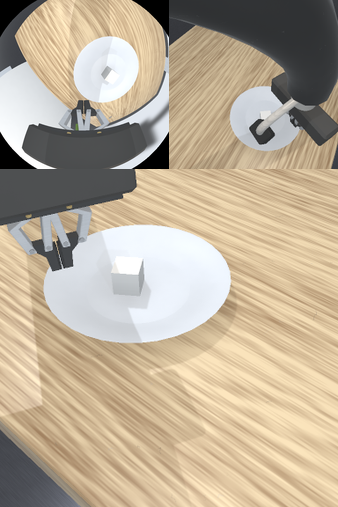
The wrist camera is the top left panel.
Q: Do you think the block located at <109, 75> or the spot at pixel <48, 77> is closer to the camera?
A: the block located at <109, 75>
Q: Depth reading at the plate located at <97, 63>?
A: 143 mm
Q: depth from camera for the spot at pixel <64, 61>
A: 139 mm
